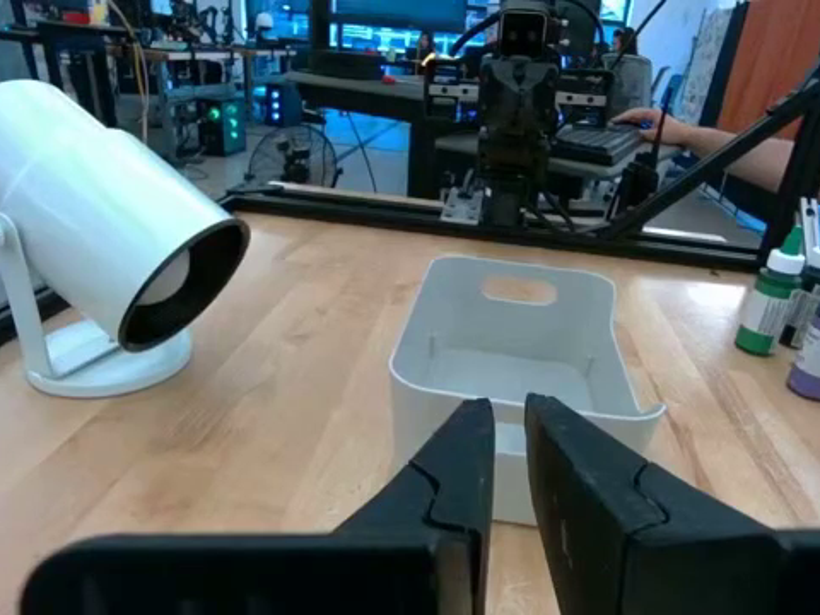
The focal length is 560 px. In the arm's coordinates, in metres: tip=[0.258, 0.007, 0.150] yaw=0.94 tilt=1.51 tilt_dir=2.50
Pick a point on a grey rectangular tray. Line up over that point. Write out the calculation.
Grey rectangular tray: pixel (518, 342)
Spot straight below the gripper: below the picture
Gap right in the picture ≈ 0.057 m
Gap up in the picture ≈ 0.315 m
Picture right, in the arm's axes = (cos(yaw), sin(yaw)) = (cos(0.94), sin(0.94)) = (0.590, 0.808)
Picture up, in the arm's axes = (-sin(yaw), cos(yaw)) = (-0.808, 0.590)
Move = gap right * picture right + gap up * picture up = 0.057 * (0.590, 0.808) + 0.315 * (-0.808, 0.590) = (-0.221, 0.232) m
Target = tip + move = (0.258, 0.007) + (-0.221, 0.232) = (0.037, 0.239) m
Length of the move = sqrt((-0.221)^2 + 0.232^2) = 0.320 m
Lined up to begin with (within 0.02 m)? 0.320 >= 0.02, so no
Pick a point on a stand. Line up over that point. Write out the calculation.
Stand: pixel (23, 301)
Spot straight below the gripper: below the picture
Gap right in the picture ≈ -0.262 m
Gap up in the picture ≈ 0.213 m
Picture right, in the arm's axes = (cos(yaw), sin(yaw)) = (cos(0.94), sin(0.94)) = (0.590, 0.808)
Picture up, in the arm's axes = (-sin(yaw), cos(yaw)) = (-0.808, 0.590)
Move = gap right * picture right + gap up * picture up = -0.262 * (0.590, 0.808) + 0.213 * (-0.808, 0.590) = (-0.327, -0.086) m
Target = tip + move = (0.258, 0.007) + (-0.327, -0.086) = (-0.069, -0.079) m
Length of the move = sqrt((-0.327)^2 + (-0.086)^2) = 0.338 m
Lined up to begin with (within 0.02 m)? 0.338 >= 0.02, so no
